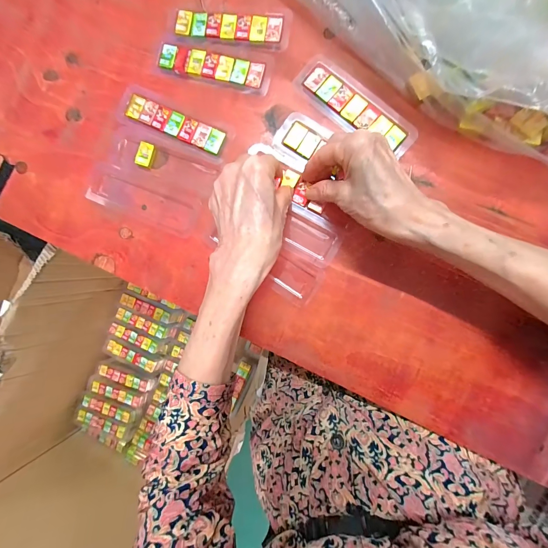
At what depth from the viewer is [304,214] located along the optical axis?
295 mm

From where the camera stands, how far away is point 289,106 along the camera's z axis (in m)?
0.301

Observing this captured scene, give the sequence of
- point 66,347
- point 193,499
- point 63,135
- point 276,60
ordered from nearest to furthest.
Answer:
point 193,499 < point 276,60 < point 63,135 < point 66,347

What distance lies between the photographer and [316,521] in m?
0.278

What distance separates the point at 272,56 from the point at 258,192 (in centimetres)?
18.7

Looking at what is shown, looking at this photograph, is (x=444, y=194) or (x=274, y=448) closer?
(x=444, y=194)

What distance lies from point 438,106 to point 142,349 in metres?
0.674

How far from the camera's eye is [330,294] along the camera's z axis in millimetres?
295

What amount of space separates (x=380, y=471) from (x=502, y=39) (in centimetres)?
39.1

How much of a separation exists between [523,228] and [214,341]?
0.317 m

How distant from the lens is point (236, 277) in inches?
8.48

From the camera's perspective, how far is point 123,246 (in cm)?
32.3

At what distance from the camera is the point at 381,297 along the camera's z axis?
29.1 cm

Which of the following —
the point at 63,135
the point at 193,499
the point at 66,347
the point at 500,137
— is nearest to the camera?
the point at 193,499

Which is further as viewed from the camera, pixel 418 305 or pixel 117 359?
pixel 117 359

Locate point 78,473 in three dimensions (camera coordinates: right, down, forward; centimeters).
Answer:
(-41.1, 42.0, 57.8)

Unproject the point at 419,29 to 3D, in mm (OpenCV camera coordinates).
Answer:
(119, -200, 224)

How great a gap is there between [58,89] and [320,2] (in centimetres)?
32.1

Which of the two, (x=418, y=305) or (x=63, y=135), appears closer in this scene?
(x=418, y=305)

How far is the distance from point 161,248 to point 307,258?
16.8 cm

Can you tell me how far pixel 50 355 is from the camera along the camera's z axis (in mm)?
551

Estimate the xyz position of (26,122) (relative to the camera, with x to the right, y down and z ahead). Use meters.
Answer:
(-0.308, -0.188, 0.342)

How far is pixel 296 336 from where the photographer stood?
30.0 cm
